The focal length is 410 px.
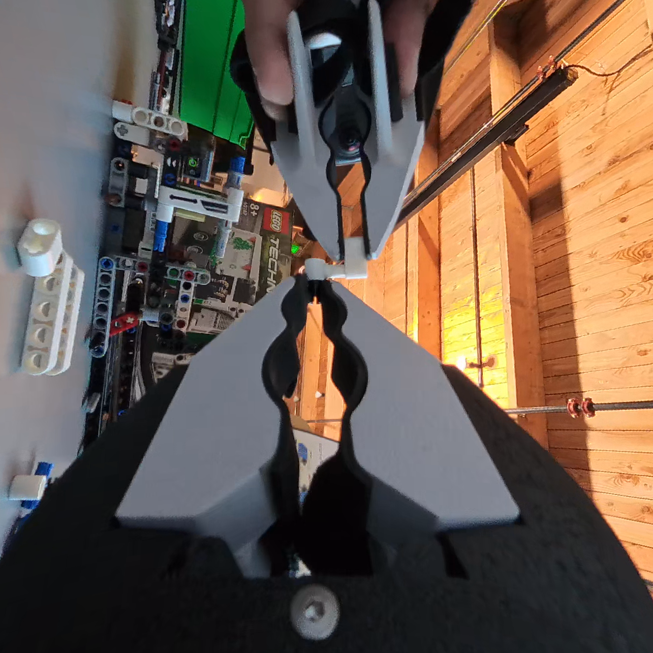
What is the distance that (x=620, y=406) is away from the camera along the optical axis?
2175 millimetres

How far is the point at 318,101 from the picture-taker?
0.559 ft

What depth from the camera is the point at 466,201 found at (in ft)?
14.297

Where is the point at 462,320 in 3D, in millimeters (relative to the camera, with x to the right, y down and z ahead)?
(1376, -53, 4148)

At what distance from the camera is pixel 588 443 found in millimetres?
2715

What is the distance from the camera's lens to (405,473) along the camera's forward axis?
0.232 ft

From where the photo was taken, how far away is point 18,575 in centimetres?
5.6

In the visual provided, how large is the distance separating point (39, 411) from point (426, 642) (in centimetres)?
15.1

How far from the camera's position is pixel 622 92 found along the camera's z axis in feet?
9.552

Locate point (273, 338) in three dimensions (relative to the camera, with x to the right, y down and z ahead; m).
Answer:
(-0.013, 0.003, 0.103)

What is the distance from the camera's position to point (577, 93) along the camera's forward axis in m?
3.255

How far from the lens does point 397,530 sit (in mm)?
68

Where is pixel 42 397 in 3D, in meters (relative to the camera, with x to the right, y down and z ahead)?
(-0.102, 0.026, 0.147)
